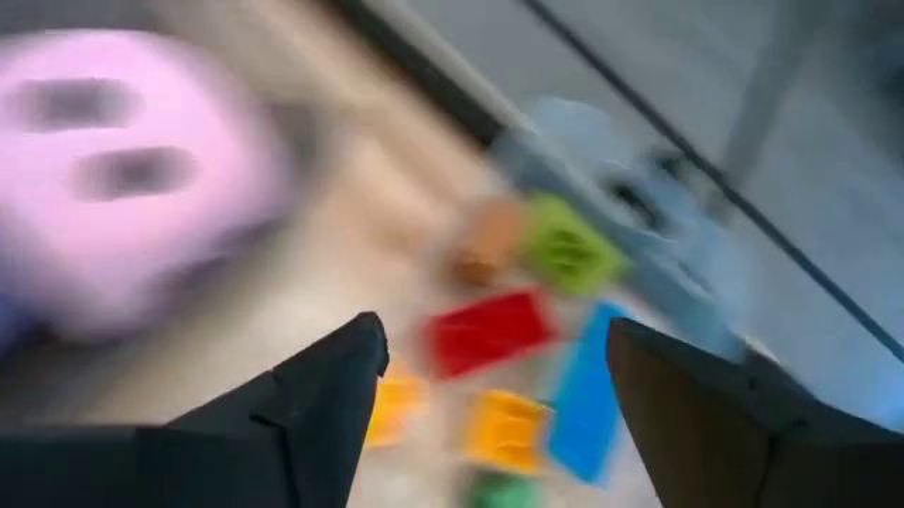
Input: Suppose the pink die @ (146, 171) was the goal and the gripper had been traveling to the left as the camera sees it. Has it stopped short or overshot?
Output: stopped short
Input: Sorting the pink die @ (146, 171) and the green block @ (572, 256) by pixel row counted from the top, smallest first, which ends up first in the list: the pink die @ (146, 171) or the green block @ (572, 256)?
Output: the pink die
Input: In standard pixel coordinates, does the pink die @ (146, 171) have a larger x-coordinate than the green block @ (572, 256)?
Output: no
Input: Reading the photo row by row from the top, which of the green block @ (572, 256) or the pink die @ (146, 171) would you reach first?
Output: the pink die
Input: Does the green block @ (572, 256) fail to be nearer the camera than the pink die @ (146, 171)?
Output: yes
